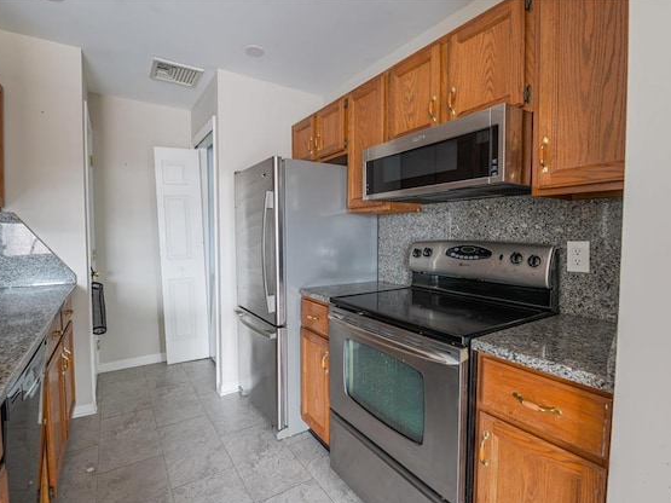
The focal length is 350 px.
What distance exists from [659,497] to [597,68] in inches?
45.3

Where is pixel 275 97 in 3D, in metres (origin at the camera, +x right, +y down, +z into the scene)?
(-0.51, -1.29, 2.92)

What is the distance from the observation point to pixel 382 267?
243 centimetres

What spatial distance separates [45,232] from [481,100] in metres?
2.63

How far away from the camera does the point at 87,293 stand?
2.37 m

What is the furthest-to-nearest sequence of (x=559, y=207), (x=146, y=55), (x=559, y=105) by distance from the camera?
(x=146, y=55)
(x=559, y=207)
(x=559, y=105)

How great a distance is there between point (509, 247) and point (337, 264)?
103 centimetres

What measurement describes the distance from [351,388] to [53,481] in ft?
4.34

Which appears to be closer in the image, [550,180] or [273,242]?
[550,180]

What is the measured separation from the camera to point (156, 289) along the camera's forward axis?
3.40 metres

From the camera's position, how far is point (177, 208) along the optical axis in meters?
3.31

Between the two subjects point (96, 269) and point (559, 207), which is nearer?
point (559, 207)

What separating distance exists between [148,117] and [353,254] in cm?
251

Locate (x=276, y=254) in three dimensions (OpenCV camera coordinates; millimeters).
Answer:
(-353, 18, 2071)

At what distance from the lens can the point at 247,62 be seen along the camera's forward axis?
2522 millimetres

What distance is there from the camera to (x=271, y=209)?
82.2 inches

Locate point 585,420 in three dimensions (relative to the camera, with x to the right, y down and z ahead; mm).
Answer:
(637, 430, 901)

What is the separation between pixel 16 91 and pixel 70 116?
0.29m

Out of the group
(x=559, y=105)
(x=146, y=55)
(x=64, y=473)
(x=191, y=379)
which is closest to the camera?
(x=559, y=105)

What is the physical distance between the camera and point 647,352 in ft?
2.24

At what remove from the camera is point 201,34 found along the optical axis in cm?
217

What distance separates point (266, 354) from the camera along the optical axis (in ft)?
7.33
